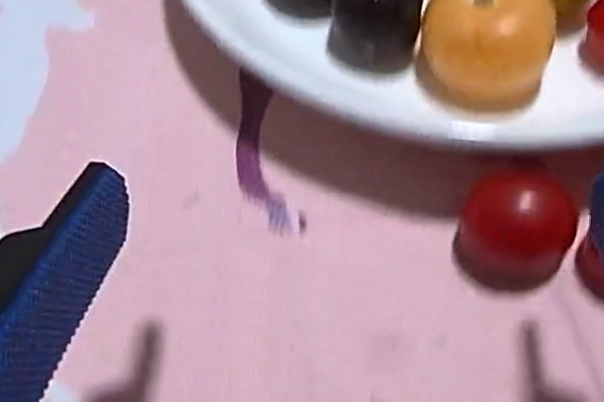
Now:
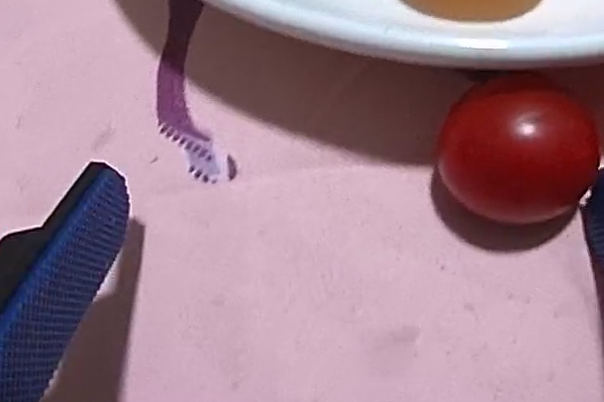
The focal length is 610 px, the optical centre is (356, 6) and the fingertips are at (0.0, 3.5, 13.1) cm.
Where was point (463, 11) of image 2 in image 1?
[477, 110]
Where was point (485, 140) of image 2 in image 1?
[494, 211]
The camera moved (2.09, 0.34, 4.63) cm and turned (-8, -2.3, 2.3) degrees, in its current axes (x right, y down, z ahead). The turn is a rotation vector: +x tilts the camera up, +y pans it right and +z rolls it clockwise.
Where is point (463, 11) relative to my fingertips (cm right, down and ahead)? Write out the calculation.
In image 1: (477, 110)
Lens distortion: small
With the camera's turn undone = (477, 110) rotated by (8, 2.3, -2.3) degrees = (503, 19)
Parallax in x = 503 - 463 = 40 px
Pixels from centre = 503 - 356 = 147 px
Depth = (focal length × move right - pixels from centre × move ahead) / parallax = (610 × 2.09 - 147 × 4.63) / 40 = (1274.9 - 680.61) / 40 = 594.29 / 40 = 14.9 cm
Right of the camera = (x - centre x) × depth / focal length = (463 - 356) × 14.9 / 610 = 2.6 cm
Down from the camera = (y - centre y) × depth / focal length = (11 - 6) × 14.9 / 610 = 0.1 cm
Offset = (right, down, depth) - fingertips = (2.6, 0.1, 14.9) - (0.0, 3.5, 13.1) = (2.6, -3.4, 1.8) cm
Between the fingers? no
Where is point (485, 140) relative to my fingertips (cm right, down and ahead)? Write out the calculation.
In image 1: (494, 211)
Lens distortion: too large to triangulate
Depth ≈ 10.6 cm
Right of the camera = (x - centre x) × depth / focal length = (485 - 356) × 10.6 / 610 = 2.2 cm
Down from the camera = (y - centre y) × depth / focal length = (140 - 6) × 10.6 / 610 = 2.3 cm
Offset = (right, down, depth) - fingertips = (2.2, 2.3, 10.6) - (0.0, 3.5, 13.1) = (2.2, -1.2, -2.5) cm
Between the fingers? maybe
